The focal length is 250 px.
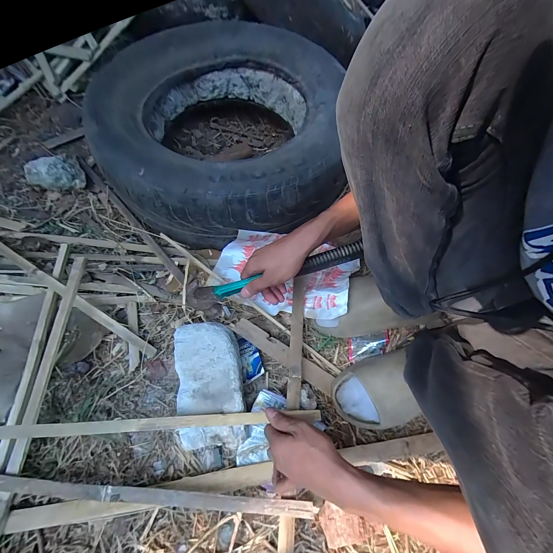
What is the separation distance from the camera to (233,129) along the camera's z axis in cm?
82.6

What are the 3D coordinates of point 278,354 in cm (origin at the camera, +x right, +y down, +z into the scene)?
(0.4, 14.7, 47.4)

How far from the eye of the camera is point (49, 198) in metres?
0.622

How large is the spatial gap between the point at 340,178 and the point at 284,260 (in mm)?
290

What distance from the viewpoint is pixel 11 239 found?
569 mm

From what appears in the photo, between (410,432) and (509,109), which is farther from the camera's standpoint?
(410,432)

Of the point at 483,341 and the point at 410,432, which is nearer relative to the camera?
the point at 483,341

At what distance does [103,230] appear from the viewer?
2.020 ft

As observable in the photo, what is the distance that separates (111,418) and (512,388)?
55.1 centimetres

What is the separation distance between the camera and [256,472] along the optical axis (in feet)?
1.300

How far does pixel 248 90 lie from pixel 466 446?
0.885 meters

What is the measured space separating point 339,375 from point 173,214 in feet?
1.433

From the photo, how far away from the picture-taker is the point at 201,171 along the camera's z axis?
449 mm

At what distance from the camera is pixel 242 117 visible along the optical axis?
825mm

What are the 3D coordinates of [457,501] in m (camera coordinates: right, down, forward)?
(0.191, 0.238, 0.268)

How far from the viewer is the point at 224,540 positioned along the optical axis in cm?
36.9

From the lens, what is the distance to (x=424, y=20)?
0.132 metres

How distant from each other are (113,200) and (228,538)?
0.715 m

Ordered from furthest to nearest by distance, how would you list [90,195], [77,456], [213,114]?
[213,114]
[90,195]
[77,456]

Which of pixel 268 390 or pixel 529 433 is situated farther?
pixel 268 390

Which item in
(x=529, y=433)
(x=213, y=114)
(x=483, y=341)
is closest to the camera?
(x=529, y=433)

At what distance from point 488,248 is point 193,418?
17.24 inches

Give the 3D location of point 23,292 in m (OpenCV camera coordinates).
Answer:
(-0.539, 0.034, 0.539)
